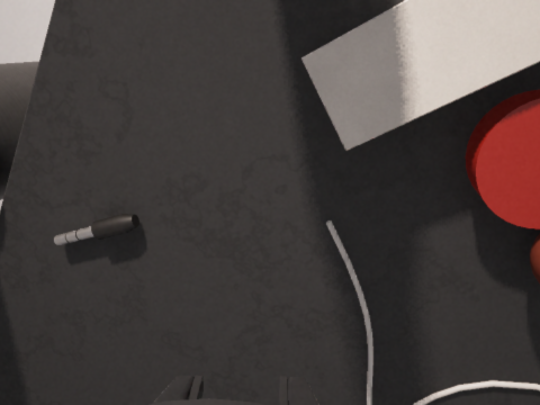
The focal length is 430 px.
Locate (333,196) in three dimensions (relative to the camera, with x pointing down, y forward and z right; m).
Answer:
(-0.003, 0.220, 0.033)

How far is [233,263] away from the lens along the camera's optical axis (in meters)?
0.246

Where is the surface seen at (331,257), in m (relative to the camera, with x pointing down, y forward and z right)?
(0.030, 0.233, 0.034)

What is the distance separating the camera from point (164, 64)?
0.213 m

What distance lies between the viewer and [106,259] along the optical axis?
26.3cm

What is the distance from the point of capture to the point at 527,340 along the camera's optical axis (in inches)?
8.94

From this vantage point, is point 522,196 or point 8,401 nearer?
point 522,196

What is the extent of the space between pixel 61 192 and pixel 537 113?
0.808ft

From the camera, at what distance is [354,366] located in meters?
0.255

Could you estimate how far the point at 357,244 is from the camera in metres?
0.227

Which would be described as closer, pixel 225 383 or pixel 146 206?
pixel 146 206

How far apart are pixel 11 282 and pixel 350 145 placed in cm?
24.3

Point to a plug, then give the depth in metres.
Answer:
(101,228), 0.242 metres

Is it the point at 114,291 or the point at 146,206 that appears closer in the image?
the point at 146,206

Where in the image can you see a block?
(434, 57)

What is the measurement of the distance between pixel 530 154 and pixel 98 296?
253 mm

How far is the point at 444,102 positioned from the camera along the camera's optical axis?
0.548ft

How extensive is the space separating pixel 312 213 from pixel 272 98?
6.3 centimetres

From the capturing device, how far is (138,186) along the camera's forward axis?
0.789 feet
